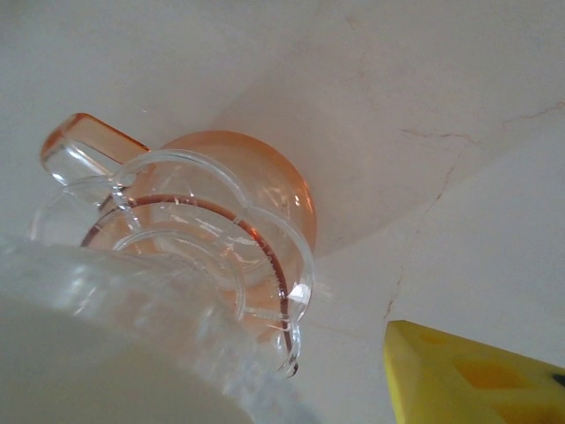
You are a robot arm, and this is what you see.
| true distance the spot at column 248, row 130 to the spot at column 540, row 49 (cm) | 15.4 |
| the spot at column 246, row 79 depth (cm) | 18.0 |
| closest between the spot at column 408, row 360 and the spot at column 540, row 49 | spot at column 408, row 360 |
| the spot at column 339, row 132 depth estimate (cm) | 18.7 |
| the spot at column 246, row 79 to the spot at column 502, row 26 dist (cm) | 13.1 |
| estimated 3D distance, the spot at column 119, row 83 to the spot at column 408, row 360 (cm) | 18.5 |
